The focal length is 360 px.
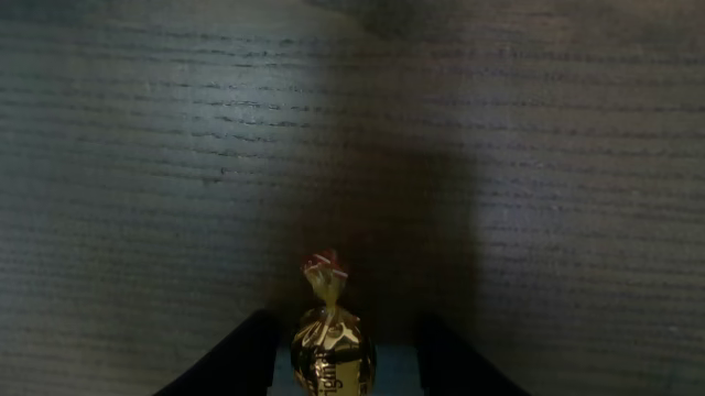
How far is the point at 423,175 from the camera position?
0.09 metres

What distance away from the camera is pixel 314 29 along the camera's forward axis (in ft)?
0.28

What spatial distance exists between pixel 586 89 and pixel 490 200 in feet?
0.11

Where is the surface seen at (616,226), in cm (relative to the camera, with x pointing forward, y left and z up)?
(9.2, -6.8, -0.6)

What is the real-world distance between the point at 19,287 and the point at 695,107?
18.3 centimetres

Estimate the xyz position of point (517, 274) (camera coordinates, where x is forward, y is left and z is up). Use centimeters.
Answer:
(9.7, -4.5, -2.0)

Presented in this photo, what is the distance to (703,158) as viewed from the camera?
0.286ft

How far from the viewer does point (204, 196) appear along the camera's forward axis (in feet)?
0.31

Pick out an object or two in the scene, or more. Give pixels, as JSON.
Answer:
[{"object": "gold-wrapped candy", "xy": [327, 347]}]

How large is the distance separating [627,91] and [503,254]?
0.05 m

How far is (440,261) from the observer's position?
96 millimetres

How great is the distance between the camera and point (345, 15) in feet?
0.27

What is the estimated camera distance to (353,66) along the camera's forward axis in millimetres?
86

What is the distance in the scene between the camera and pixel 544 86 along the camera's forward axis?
0.281 ft

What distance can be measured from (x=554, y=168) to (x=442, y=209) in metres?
0.03
